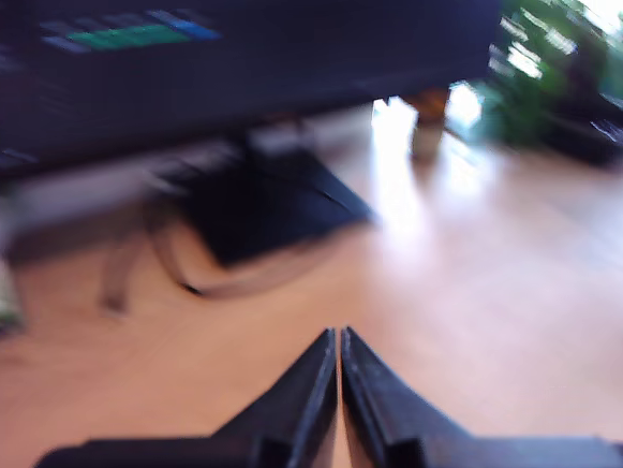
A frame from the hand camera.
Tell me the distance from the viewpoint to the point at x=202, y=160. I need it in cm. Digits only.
57
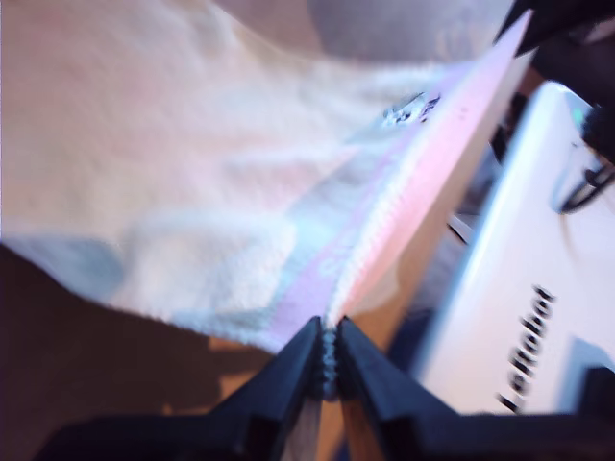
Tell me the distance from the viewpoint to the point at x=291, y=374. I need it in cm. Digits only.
9
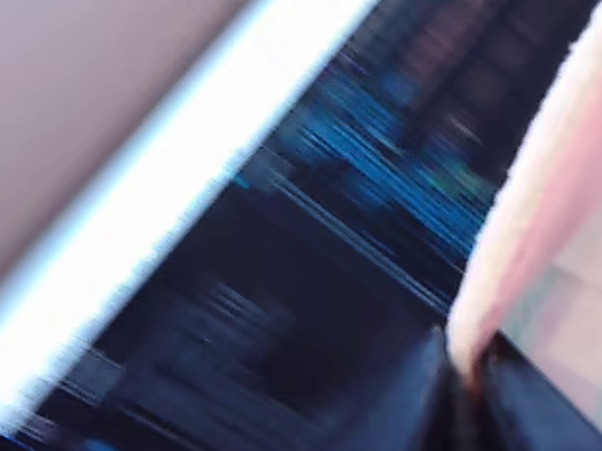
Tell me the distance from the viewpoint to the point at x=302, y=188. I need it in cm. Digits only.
30
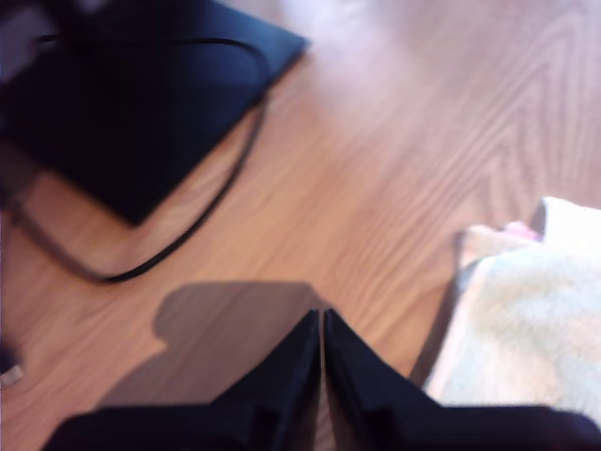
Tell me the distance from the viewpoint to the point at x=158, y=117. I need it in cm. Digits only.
28
